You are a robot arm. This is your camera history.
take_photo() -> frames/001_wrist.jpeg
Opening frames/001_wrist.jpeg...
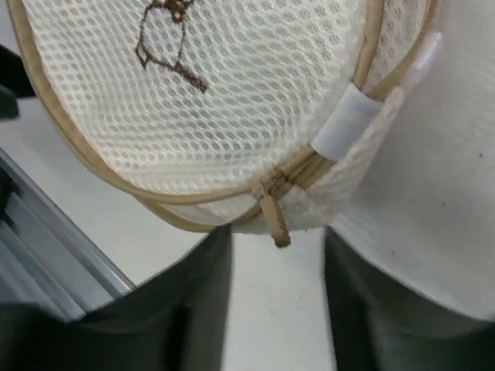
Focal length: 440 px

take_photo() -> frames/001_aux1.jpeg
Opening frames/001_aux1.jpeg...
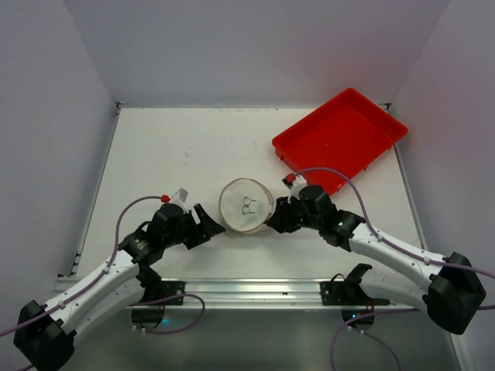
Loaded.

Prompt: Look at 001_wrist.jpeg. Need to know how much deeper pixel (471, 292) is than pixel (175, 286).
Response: 0.117 metres

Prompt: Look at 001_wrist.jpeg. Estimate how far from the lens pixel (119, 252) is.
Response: 0.330 metres

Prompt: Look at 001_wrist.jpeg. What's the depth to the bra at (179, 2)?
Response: 0.153 metres

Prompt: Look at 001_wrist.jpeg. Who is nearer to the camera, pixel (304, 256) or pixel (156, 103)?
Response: Pixel (156, 103)

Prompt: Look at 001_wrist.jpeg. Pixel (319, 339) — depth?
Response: 0.251 metres

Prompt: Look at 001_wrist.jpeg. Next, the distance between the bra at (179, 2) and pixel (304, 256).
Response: 0.157 metres

